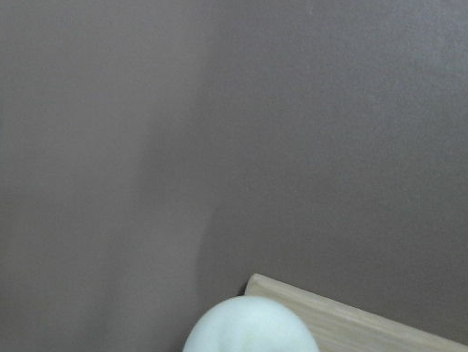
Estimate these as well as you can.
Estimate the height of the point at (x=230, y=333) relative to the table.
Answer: Its height is 6.2 cm.
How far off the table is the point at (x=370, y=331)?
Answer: It's 1.7 cm up.
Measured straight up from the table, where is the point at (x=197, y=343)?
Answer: Its height is 6.2 cm.
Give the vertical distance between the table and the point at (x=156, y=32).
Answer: It's 0.0 cm up.
